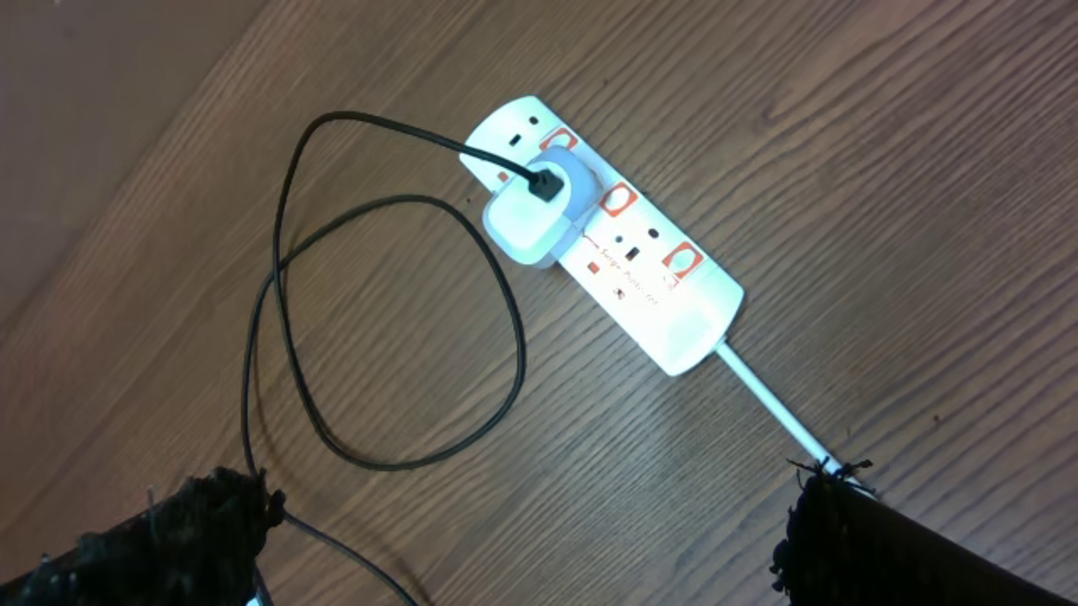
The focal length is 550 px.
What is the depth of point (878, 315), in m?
0.302
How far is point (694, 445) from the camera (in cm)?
32.9
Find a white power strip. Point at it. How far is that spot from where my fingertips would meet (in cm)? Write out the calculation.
Where the fingertips would meet: pixel (532, 500), depth ≈ 9.5 cm
White power strip: pixel (642, 268), depth ≈ 32.0 cm
Ahead = object depth - fingertip depth = 32.0 - 9.5 = 22.5 cm
Right of the fingertips ≈ 6.4 cm
Down from the fingertips ≈ -5.3 cm
Total distance = √(ahead² + right² + down²) = √(22.5² + 6.4² + (-5.3)²) = 24.0 cm
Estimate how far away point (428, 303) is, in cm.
39.5
